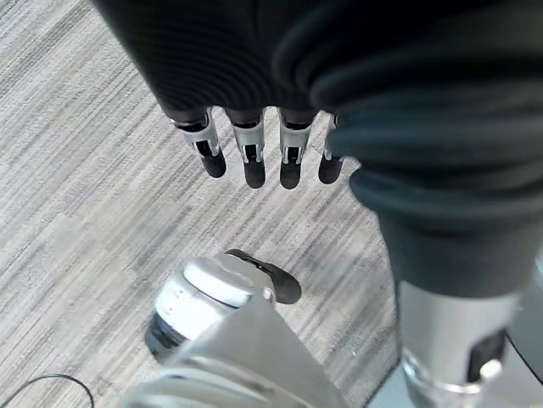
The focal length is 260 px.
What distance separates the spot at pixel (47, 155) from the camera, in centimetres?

51.6

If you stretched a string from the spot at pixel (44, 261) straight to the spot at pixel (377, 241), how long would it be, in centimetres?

65.9

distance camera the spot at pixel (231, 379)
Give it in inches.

5.7

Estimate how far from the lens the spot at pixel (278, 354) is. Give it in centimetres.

18.6

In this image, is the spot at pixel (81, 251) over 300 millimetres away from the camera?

yes

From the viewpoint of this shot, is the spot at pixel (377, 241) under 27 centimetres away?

no

